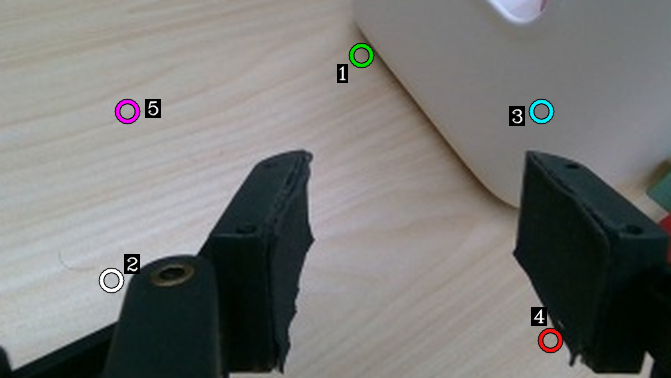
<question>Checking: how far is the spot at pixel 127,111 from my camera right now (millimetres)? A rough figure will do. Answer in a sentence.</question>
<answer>The depth is 228 millimeters.</answer>
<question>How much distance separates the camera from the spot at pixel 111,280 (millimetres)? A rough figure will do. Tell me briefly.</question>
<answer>About 187 millimeters.</answer>
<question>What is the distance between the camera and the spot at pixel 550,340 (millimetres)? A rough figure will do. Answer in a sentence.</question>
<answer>It's roughly 189 millimeters from the lens.</answer>
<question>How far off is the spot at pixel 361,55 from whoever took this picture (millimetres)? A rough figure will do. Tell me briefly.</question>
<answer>Roughly 264 millimeters from the viewpoint.</answer>
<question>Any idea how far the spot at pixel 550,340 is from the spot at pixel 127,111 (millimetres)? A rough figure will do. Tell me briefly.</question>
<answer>Approximately 207 millimeters.</answer>
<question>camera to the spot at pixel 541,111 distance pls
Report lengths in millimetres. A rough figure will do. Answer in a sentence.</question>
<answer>It's 165 millimeters away.</answer>
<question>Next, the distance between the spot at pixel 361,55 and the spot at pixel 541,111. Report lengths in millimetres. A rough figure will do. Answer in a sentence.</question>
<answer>They're about 124 millimeters apart.</answer>
